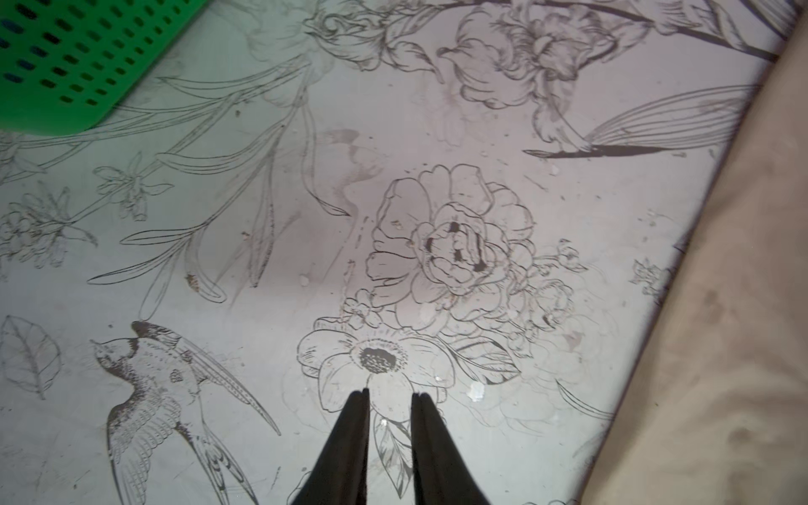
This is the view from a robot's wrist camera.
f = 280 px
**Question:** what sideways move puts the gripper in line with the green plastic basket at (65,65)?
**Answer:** Left: 14.9 centimeters.

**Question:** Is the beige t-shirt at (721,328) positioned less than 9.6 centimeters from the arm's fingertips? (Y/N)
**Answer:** N.

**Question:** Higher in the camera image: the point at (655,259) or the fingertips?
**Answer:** The point at (655,259).

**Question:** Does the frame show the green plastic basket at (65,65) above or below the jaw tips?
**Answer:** Above.

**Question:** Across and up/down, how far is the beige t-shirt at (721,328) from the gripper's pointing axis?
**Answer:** Right: 21.4 centimeters and down: 3.9 centimeters.

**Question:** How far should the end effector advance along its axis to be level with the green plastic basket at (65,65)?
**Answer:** 8.8 centimeters.

